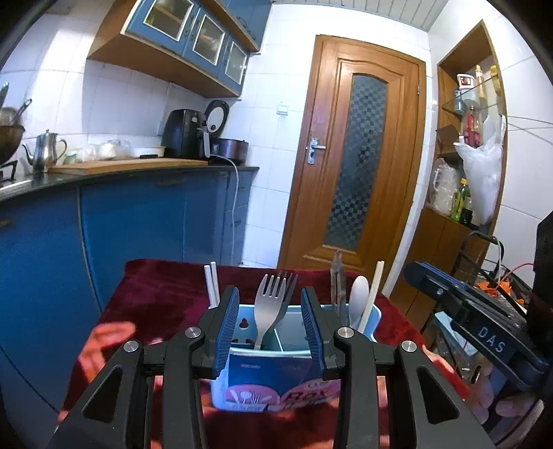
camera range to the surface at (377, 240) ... 1.405 m
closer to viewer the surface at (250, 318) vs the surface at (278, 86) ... the surface at (250, 318)
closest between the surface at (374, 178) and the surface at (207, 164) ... the surface at (207, 164)
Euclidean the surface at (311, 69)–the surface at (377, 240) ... 1.325 m
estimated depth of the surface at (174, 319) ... 0.293 m
